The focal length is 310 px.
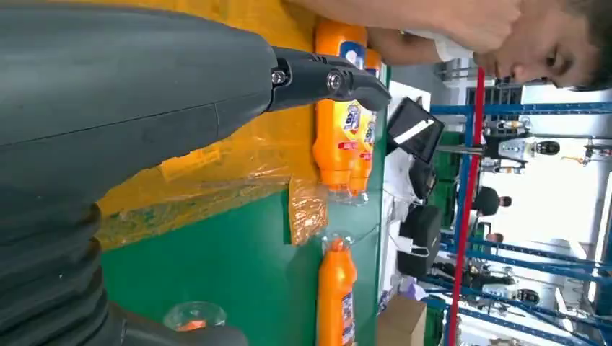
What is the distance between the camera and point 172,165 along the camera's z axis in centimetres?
30.9

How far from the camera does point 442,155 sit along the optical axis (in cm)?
230.8

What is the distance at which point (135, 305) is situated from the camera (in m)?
0.290

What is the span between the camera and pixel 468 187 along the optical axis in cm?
220.1

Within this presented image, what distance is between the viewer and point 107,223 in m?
0.264
